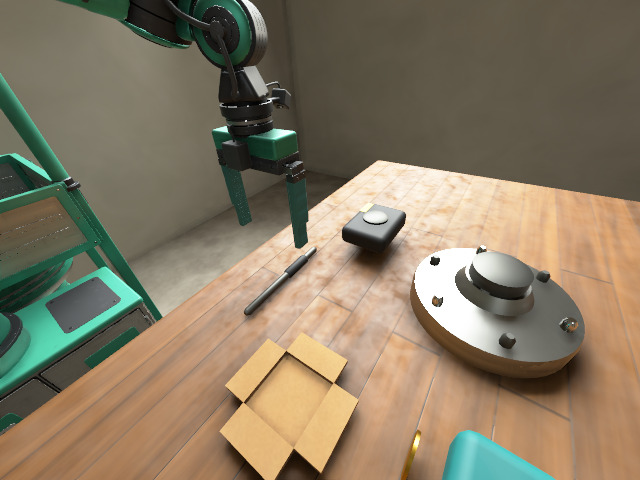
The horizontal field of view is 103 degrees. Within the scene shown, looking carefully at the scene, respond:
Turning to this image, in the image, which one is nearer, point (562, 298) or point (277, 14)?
point (562, 298)

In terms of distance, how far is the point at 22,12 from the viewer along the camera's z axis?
121.7cm

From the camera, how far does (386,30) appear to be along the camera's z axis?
2.043 m

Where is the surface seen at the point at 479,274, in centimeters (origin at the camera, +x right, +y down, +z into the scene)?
(25.8, 5.6, 41.2)

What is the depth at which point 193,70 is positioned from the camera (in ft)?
6.250

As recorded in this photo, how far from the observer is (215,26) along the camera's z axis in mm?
259

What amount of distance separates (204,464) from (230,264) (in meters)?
1.627

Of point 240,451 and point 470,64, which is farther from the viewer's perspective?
point 470,64

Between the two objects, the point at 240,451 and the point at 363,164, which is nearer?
the point at 240,451

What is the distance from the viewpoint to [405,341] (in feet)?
1.408

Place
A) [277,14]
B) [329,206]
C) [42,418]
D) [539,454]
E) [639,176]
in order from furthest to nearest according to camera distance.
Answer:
[277,14] → [639,176] → [329,206] → [42,418] → [539,454]

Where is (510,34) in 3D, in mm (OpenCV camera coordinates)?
(1250, -1348, 1672)

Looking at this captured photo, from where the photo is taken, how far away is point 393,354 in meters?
0.412

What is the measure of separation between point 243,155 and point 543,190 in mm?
960

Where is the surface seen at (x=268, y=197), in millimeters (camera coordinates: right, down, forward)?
(-546, -451, 2703)

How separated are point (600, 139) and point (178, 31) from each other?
2485 millimetres

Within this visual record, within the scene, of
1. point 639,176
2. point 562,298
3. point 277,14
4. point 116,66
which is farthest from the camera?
point 277,14

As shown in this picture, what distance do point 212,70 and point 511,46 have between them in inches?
84.68

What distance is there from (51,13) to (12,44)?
248 millimetres

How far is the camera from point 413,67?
2.066 m

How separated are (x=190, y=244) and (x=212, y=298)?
176.8 centimetres

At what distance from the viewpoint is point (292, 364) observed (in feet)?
1.304

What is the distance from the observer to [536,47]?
1.636 meters
